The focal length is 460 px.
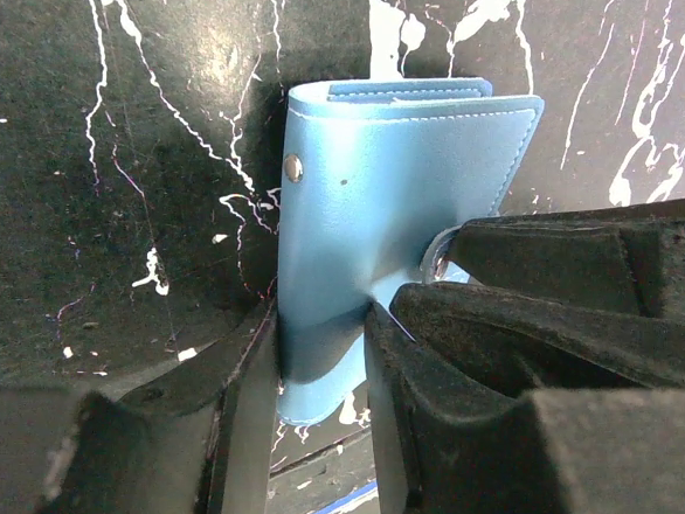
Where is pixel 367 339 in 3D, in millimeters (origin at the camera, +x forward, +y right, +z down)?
(107, 6, 19)

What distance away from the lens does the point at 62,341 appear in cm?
11.7

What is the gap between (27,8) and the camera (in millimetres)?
76

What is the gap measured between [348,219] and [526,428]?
8.1cm

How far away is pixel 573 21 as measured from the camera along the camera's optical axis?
0.144 meters

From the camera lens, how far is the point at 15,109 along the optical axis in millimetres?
83

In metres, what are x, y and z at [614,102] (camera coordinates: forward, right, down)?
(0.181, 0.106, -0.061)

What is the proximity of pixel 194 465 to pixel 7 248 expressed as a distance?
0.075 m

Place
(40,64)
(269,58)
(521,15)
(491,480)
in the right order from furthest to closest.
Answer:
(521,15)
(269,58)
(40,64)
(491,480)

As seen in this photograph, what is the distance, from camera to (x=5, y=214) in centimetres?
9.2

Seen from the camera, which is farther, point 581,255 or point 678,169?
point 678,169

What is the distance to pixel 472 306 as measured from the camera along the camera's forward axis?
0.101 m

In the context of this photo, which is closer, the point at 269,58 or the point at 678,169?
the point at 269,58

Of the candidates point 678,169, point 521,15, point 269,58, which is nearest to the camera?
point 269,58

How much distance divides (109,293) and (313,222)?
0.057 metres

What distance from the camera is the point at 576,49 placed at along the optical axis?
0.499ft

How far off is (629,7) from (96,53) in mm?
164

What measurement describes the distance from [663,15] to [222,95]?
0.533 ft

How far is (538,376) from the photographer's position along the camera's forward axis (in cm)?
9.6

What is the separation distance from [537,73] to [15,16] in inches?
5.57

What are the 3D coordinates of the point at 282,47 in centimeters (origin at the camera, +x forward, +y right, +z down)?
(10.2, -1.4, -4.8)

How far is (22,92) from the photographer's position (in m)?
0.082

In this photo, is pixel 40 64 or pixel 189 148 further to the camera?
pixel 189 148
